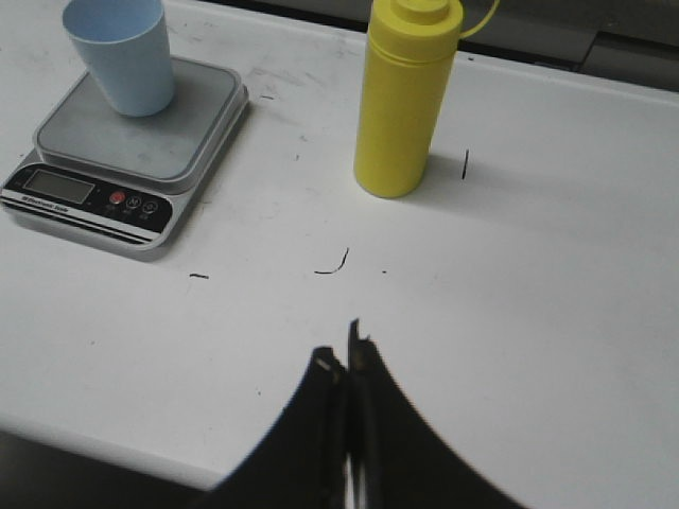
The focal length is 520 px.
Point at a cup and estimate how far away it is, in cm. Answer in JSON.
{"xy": [117, 53], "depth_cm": 38.6}
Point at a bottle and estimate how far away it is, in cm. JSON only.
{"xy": [414, 34], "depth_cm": 32.7}
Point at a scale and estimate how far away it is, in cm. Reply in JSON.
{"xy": [109, 180], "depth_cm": 43.7}
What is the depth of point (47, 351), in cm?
37.4
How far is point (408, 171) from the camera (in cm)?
43.9
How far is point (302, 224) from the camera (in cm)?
44.6
